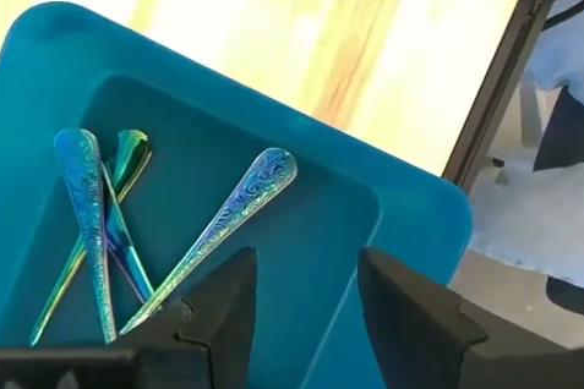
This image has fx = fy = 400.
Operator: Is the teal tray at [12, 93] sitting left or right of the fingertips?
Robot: left
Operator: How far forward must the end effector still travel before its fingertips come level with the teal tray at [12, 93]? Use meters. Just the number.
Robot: 0.048
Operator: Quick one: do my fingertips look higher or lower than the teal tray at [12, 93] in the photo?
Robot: lower
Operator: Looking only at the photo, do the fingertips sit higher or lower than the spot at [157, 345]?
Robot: higher
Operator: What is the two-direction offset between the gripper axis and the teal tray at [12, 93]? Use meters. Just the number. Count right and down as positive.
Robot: [-0.104, -0.041]
